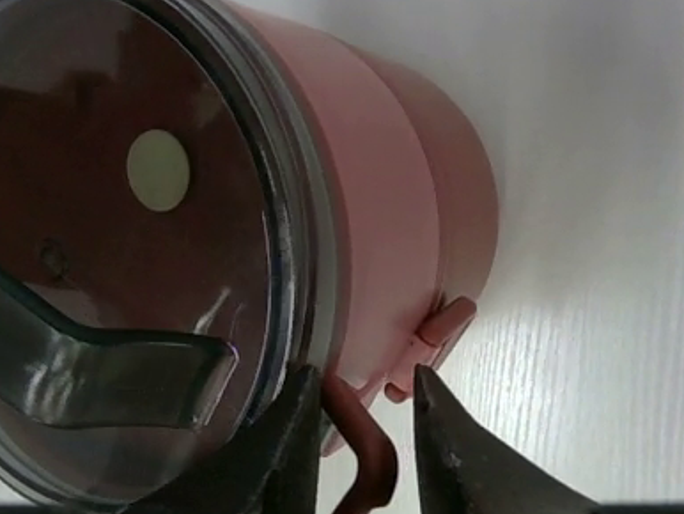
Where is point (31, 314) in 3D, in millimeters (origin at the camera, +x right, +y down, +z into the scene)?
(-66, 12, 148)

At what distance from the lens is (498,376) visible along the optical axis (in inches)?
12.16

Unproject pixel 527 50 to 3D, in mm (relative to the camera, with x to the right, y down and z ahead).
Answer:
(78, -86, 290)

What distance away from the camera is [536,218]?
0.965ft

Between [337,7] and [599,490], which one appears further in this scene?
[337,7]

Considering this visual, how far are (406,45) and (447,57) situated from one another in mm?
21

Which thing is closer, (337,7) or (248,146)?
(248,146)

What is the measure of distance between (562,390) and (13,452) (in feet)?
0.698

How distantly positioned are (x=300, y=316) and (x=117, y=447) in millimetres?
74

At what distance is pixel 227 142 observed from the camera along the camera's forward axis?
15.9 centimetres

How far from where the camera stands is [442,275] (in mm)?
222

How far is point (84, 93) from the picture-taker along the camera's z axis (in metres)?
0.185

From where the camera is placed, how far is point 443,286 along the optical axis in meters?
0.229

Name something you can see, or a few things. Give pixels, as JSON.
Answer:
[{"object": "clear smoky lid", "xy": [77, 179]}]

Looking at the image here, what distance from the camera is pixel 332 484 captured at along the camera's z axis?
360 mm

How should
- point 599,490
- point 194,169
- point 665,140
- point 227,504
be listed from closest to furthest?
point 227,504, point 194,169, point 665,140, point 599,490

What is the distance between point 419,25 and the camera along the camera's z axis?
1.029 ft

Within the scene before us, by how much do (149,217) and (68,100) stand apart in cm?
4.1
